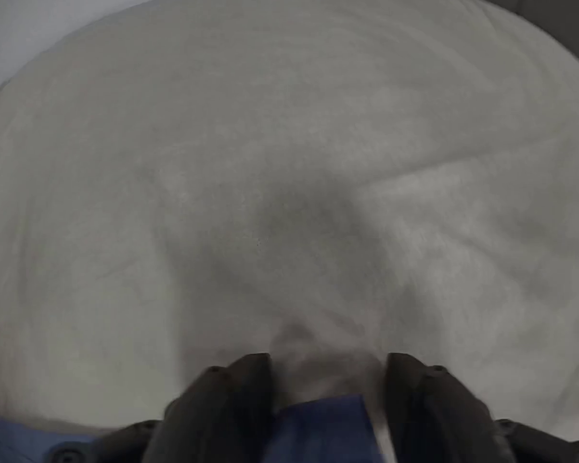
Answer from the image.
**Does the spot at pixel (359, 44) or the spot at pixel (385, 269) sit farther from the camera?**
spot at pixel (359, 44)

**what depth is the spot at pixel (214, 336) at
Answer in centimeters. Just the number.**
11.0

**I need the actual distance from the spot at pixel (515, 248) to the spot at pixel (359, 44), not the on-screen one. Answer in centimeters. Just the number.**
22.3

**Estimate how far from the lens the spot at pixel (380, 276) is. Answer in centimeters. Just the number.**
11.6

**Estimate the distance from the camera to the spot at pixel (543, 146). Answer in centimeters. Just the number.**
14.9

